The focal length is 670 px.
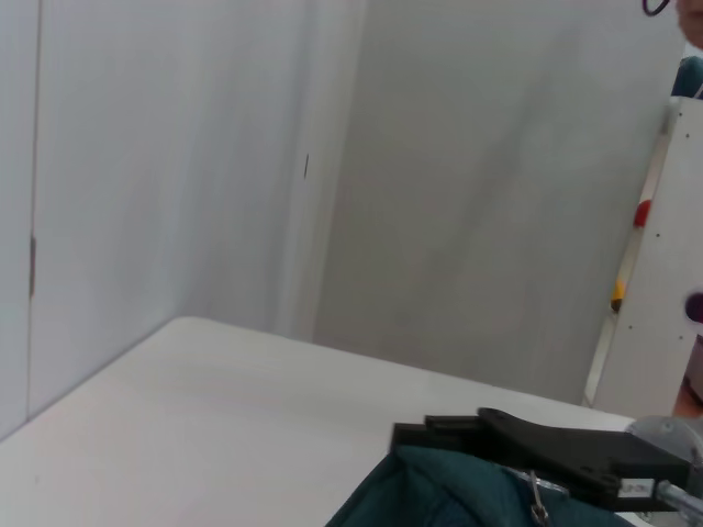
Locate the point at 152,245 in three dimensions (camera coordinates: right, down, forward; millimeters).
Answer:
(-189, -21, 660)

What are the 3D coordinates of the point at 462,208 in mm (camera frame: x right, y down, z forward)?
(288, -142, 1619)

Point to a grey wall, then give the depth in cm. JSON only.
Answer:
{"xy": [439, 198], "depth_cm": 161.5}

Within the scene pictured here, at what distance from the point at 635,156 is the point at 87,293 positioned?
1.374 meters

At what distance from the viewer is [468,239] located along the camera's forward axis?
1639 millimetres

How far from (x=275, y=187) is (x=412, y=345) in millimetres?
808

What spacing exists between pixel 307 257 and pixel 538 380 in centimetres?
73.2

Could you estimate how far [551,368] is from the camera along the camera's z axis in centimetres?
172.3

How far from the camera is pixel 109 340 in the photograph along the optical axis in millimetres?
622

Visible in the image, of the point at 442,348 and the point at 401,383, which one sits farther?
the point at 442,348

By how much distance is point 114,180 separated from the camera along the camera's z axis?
0.561m

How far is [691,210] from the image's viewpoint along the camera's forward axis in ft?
5.056

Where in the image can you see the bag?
(439,497)

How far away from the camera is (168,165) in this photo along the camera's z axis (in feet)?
2.144

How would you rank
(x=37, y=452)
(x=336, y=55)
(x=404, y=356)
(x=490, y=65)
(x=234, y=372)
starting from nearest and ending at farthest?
(x=37, y=452), (x=234, y=372), (x=336, y=55), (x=490, y=65), (x=404, y=356)

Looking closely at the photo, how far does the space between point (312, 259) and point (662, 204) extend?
0.813 meters

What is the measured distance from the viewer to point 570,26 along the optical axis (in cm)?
149.8

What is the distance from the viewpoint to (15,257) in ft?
1.507

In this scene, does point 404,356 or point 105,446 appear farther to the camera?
point 404,356
